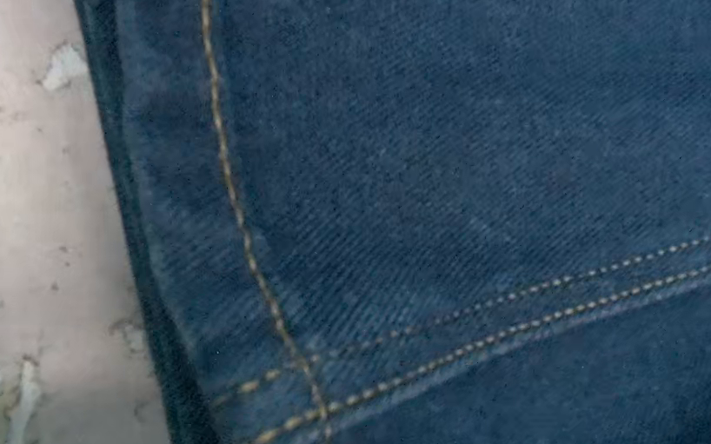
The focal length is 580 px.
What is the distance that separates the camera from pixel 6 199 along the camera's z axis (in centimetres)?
9.7

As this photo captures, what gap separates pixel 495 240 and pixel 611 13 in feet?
0.171

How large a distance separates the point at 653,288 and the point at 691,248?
13 mm

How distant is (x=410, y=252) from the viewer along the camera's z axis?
98 mm

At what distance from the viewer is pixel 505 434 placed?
100 mm

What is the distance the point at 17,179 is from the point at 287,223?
0.046 meters

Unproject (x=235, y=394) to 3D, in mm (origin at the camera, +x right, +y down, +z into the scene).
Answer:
(-19, 25, 89)

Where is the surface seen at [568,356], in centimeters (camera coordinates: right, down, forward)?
(3.9, 2.3, 10.7)

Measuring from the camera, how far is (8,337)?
93 mm

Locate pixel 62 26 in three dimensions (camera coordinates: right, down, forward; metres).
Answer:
(-0.051, -0.032, 0.103)

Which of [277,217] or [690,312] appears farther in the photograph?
[690,312]

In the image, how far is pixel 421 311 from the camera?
0.097 metres

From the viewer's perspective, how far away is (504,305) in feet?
0.337

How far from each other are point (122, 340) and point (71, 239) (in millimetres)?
18

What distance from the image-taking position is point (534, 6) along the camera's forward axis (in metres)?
0.114

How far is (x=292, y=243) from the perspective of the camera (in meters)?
0.095

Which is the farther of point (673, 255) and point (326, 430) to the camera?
point (673, 255)

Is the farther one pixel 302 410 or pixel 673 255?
pixel 673 255

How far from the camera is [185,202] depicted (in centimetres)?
9.4

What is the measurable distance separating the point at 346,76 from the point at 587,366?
6.6cm

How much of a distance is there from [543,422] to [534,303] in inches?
0.78
